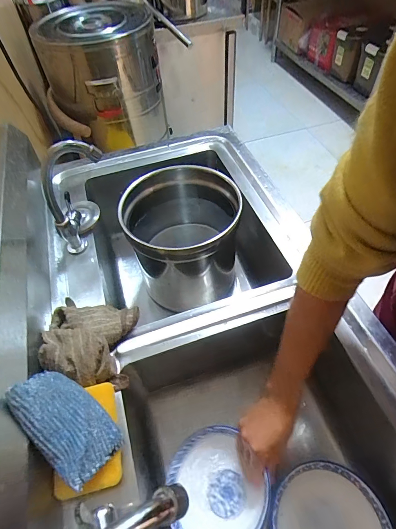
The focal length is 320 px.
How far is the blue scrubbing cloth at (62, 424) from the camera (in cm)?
35.0
